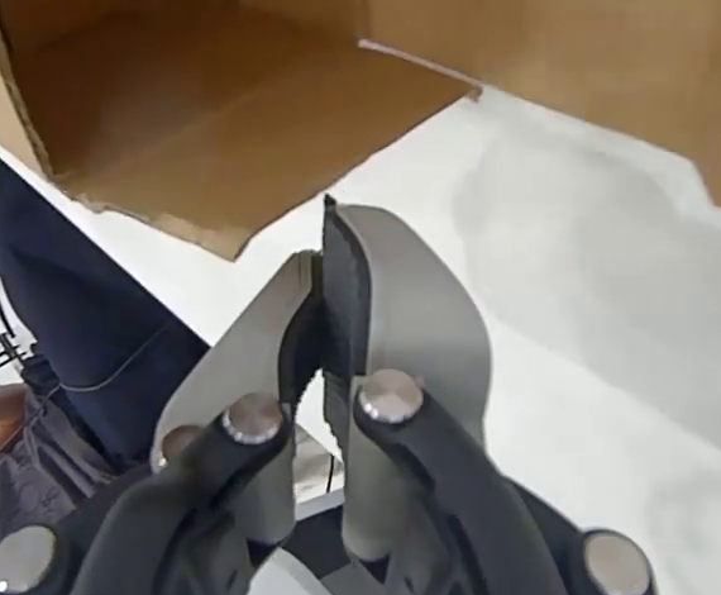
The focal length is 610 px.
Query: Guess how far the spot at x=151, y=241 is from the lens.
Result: 346 millimeters
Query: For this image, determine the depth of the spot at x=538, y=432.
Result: 181 millimeters
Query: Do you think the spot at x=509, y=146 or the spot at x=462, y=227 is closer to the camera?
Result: the spot at x=509, y=146
